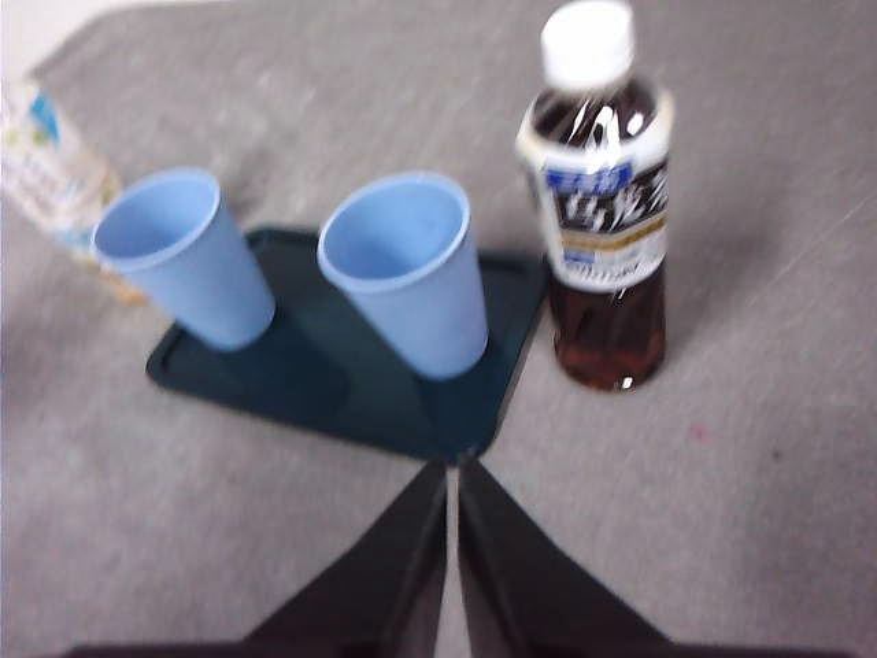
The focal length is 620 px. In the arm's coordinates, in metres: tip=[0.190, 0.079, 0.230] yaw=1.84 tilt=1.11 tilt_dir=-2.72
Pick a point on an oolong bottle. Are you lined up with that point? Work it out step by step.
Oolong bottle: at (602, 206)
Going straight down, the gripper lands: below the picture
Error right in the picture ≈ 0.044 m
Error up in the picture ≈ 0.141 m
Picture right, in the arm's axes = (cos(yaw), sin(yaw)) = (cos(1.84), sin(1.84)) = (-0.266, 0.964)
Picture up, in the arm's axes = (-sin(yaw), cos(yaw)) = (-0.964, -0.266)
Move = error right × picture right + error up × picture up = 0.044 × (-0.266, 0.964) + 0.141 × (-0.964, -0.266) = (-0.148, 0.005) m
Goal = tip + move = (0.190, 0.079) + (-0.148, 0.005) = (0.042, 0.084) m
Length of the move = √((-0.148)² + 0.005²) = 0.148 m
Lined up (within 0.02 m)? 0.148 ≥ 0.02, so no
